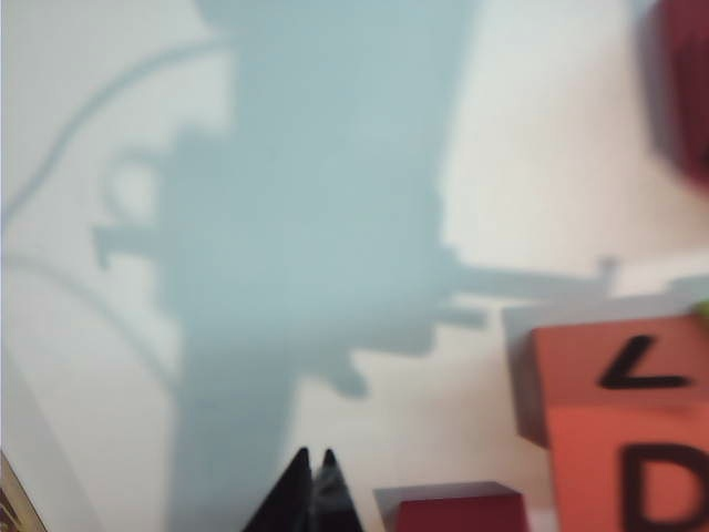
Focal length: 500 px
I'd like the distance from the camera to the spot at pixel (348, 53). 15.6 centimetres.
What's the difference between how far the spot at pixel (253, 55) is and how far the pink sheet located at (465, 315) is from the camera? I can't find the pink sheet in this picture.
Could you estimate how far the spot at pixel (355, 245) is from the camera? 17.9 centimetres.
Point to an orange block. (626, 444)
